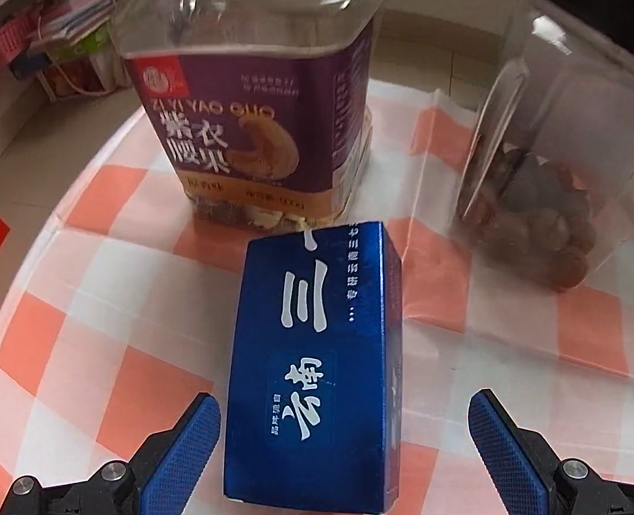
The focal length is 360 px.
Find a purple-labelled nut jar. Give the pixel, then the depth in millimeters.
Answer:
[259, 87], 110 millimeters

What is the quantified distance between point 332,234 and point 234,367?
63 millimetres

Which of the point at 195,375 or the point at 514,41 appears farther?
the point at 195,375

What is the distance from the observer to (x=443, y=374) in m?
0.15

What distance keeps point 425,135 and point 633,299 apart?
0.18 meters

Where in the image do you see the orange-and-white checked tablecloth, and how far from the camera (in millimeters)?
(79, 360), 167 millimeters

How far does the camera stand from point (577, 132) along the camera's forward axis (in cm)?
10.3

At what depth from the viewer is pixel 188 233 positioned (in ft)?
0.67

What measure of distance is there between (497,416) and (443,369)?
0.227ft

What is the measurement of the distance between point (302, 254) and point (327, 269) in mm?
13

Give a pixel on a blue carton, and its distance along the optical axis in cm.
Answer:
(314, 366), 11.6 cm

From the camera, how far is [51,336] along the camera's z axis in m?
0.17

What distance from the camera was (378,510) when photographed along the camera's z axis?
8.6 cm

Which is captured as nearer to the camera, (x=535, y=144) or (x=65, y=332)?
(x=535, y=144)

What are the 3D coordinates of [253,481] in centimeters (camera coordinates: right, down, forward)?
(-2.3, 7.4, 10.1)

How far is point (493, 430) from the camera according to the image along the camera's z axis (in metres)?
0.08

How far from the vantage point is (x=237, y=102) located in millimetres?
119

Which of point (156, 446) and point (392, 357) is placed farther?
point (392, 357)

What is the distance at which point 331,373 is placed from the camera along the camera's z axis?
113mm

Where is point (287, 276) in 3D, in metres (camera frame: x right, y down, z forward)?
(-0.011, 0.007, 0.136)
